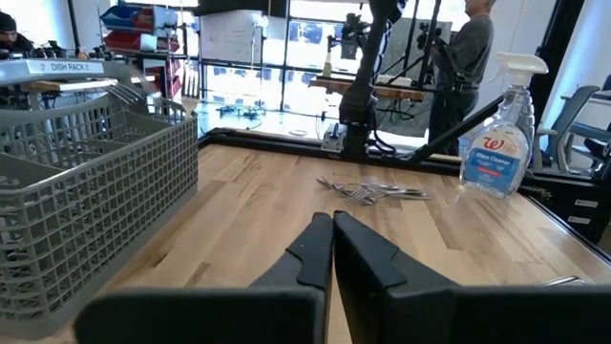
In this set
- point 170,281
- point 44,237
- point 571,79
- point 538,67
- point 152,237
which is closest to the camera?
point 44,237

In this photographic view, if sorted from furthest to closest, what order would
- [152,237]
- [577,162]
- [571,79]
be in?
[571,79], [577,162], [152,237]

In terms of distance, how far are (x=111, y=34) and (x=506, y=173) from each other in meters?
3.900

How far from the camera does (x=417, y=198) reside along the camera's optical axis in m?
0.629

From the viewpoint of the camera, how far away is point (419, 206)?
59.0 cm

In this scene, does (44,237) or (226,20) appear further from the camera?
(226,20)

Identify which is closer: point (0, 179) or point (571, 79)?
point (0, 179)

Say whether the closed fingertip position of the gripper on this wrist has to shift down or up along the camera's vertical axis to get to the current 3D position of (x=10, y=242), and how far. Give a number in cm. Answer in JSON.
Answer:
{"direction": "down", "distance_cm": 3.2}

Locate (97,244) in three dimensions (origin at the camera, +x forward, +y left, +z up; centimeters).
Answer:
(31.9, 21.9, -7.2)

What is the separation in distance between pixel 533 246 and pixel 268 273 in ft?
1.897

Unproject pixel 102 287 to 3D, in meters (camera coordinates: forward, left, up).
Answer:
(0.314, 0.211, -0.115)

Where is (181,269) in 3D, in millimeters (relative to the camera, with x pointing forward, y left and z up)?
(344, 141, -106)

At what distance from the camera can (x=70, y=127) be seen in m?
0.384

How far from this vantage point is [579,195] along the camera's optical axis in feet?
2.328

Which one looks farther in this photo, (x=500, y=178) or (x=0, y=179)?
(x=500, y=178)

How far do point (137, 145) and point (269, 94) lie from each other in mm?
3733

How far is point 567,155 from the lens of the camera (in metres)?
2.117

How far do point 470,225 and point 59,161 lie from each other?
623mm

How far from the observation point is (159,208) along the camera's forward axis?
1.397 feet

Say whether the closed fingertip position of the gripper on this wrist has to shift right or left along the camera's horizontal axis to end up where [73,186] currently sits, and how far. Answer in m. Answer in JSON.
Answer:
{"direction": "left", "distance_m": 0.224}

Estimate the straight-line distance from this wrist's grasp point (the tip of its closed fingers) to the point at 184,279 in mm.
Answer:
278

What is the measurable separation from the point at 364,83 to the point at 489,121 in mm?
292

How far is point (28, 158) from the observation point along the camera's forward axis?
0.348m

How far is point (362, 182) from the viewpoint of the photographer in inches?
26.35

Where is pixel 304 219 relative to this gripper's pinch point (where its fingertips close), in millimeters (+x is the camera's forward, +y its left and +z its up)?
(381, 17, -51)

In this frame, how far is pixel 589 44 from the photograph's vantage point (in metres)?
2.932

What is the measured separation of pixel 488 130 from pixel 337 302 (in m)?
0.548
